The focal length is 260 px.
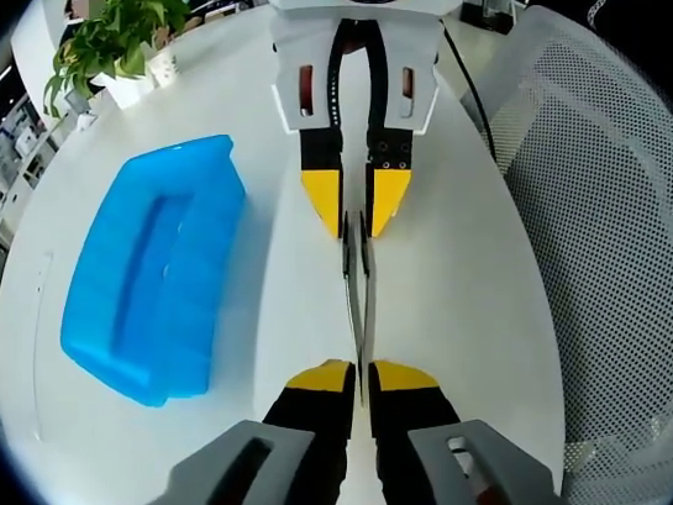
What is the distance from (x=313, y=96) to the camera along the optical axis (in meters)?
0.111

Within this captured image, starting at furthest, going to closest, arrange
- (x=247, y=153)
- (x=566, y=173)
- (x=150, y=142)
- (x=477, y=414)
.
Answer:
(x=150, y=142) → (x=247, y=153) → (x=566, y=173) → (x=477, y=414)

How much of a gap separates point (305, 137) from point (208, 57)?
58.9 cm

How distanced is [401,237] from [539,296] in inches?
4.09

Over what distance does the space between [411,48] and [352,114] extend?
147 mm

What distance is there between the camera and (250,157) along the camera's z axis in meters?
0.217

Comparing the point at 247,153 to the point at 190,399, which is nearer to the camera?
the point at 190,399

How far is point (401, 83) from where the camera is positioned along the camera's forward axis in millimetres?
106

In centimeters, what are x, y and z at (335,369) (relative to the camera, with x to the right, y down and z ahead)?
(-0.1, 4.9, 10.1)

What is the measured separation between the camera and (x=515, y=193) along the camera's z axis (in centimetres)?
20.4

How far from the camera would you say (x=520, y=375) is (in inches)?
4.43

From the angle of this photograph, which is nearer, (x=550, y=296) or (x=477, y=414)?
(x=477, y=414)

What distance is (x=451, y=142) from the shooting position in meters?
0.204

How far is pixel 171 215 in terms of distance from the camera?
192mm

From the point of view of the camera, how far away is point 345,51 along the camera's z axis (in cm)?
11.1

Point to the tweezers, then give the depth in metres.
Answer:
(357, 287), 0.152 metres

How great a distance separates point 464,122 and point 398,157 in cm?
15.8

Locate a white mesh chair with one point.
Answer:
(626,256)

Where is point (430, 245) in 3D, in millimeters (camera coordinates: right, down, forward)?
(60, -5, 160)
